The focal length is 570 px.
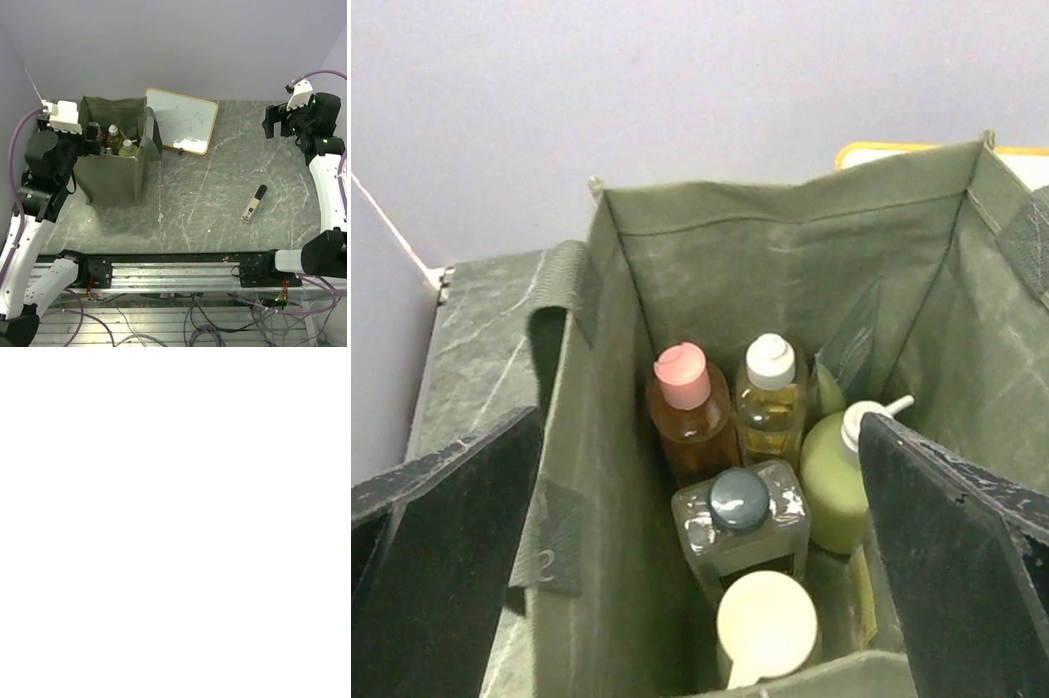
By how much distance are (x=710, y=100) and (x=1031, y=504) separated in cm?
56.2

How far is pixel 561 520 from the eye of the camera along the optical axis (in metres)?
0.202

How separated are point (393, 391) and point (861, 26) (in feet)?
1.935

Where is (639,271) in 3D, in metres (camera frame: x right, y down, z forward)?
(-0.035, -0.045, 0.330)

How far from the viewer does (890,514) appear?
12.2 cm

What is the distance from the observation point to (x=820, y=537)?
0.440 meters

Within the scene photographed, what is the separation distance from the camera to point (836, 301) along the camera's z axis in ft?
1.232

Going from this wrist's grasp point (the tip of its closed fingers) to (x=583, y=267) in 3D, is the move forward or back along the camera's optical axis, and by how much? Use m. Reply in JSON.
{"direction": "forward", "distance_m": 0.107}

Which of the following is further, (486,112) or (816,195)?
(486,112)

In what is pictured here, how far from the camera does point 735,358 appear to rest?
42.7 cm

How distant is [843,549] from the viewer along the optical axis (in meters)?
0.438

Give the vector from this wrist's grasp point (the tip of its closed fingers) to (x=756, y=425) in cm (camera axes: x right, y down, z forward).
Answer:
(3.5, 3.1, 22.7)

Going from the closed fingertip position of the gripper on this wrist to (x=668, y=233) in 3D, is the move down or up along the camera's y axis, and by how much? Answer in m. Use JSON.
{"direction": "up", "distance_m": 0.082}

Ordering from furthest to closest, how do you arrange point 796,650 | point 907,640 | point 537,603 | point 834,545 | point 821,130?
point 821,130 → point 834,545 → point 796,650 → point 537,603 → point 907,640

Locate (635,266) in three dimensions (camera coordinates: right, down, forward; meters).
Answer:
(-0.037, -0.047, 0.328)

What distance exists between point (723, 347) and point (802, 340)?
5.8cm

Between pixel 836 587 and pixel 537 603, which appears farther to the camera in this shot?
pixel 836 587

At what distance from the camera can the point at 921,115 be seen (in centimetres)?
61.4

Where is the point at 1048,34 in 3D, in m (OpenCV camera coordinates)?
(0.341, -0.308, 0.551)

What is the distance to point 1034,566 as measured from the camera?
0.227 feet

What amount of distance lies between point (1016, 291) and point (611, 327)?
0.199 m

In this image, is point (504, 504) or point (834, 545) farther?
point (834, 545)

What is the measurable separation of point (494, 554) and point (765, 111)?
0.565 m

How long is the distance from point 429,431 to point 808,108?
0.510 metres

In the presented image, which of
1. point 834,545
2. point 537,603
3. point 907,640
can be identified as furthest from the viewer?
point 834,545

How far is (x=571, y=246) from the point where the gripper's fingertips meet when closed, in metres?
0.138

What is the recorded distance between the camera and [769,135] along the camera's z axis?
0.615 meters
